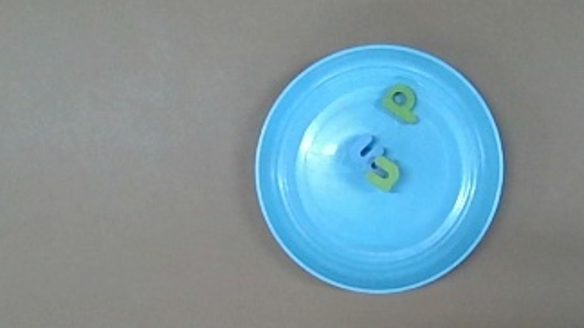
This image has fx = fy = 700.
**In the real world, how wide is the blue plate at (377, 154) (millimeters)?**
About 201 mm across.

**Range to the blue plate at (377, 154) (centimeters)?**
57.2 cm, roughly.

